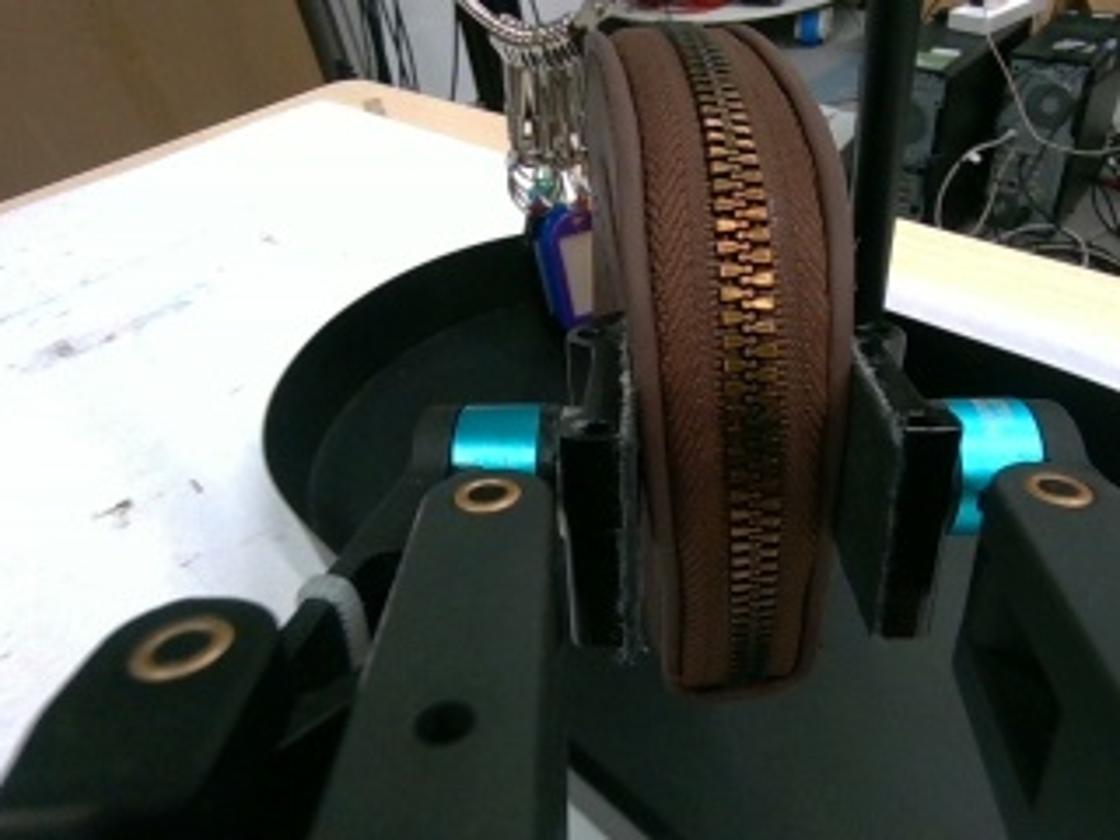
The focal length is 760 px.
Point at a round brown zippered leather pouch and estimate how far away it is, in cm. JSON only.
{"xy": [722, 225], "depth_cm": 8.9}
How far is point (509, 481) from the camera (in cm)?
7.7
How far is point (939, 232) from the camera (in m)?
0.349
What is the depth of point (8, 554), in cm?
22.5
